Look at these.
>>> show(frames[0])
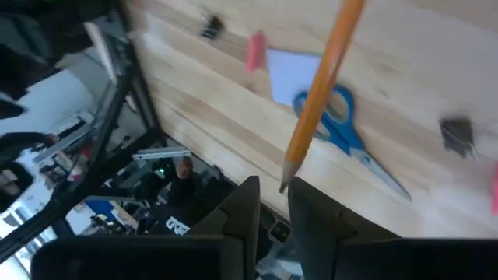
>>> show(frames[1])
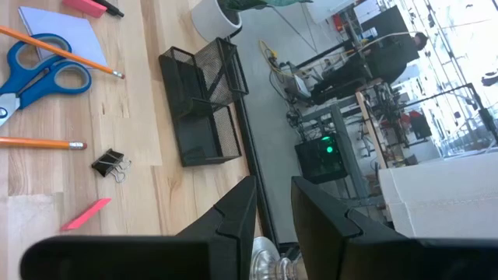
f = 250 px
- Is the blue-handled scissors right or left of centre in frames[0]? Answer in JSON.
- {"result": "right"}
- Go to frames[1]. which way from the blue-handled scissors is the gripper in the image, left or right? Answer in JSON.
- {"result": "right"}
